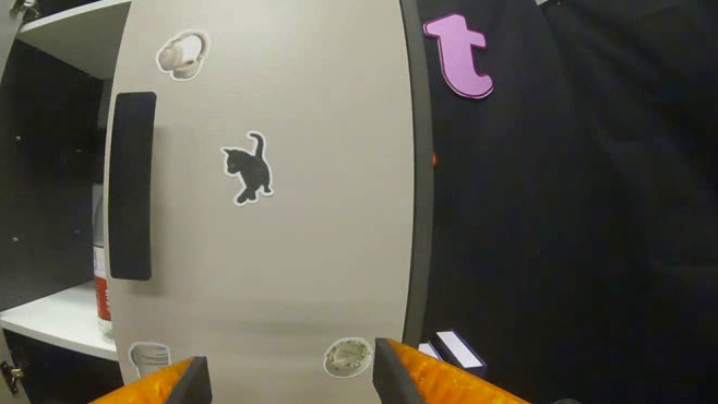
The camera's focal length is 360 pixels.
Prompt: How much more distant than the shelf at (61, 319) is point (94, 167)? (in millimeters)
Response: 214 millimeters

Prompt: What's the z-distance of point (498, 345) from the camera? (in millimeters)
Response: 849 millimeters

Prompt: Tell me by how much point (266, 6) is farther from the camera than point (417, 356). (in millimeters)
Response: 115 millimeters

